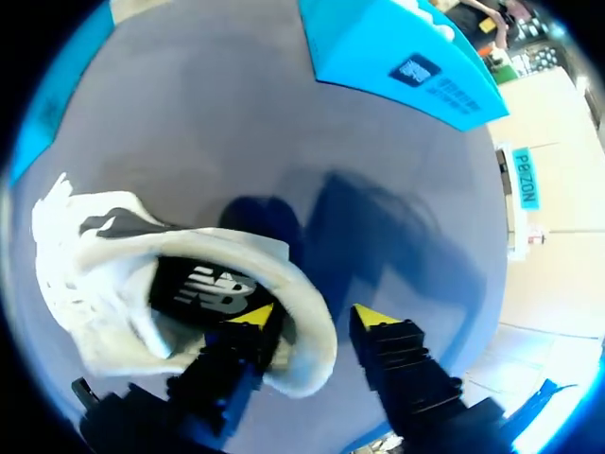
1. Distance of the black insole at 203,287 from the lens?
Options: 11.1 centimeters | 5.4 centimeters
11.1 centimeters
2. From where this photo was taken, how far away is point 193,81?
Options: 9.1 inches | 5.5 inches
5.5 inches
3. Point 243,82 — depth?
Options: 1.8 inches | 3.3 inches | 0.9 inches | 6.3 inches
6.3 inches
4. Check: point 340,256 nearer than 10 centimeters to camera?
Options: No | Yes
No
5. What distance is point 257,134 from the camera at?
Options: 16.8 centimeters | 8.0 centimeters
16.8 centimeters
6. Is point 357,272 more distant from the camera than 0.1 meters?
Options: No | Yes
Yes
